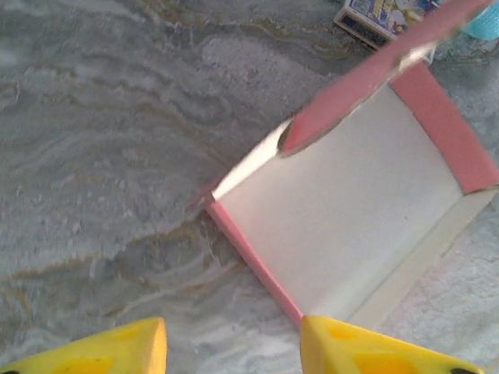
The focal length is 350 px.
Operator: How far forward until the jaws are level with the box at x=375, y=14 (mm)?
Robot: The box at x=375, y=14 is 252 millimeters ahead.
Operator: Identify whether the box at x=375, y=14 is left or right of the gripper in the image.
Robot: Pretty sure it's right.
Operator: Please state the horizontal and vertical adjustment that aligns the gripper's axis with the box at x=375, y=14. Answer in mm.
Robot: It's 115 millimeters to the right and 88 millimeters up in the gripper's frame.
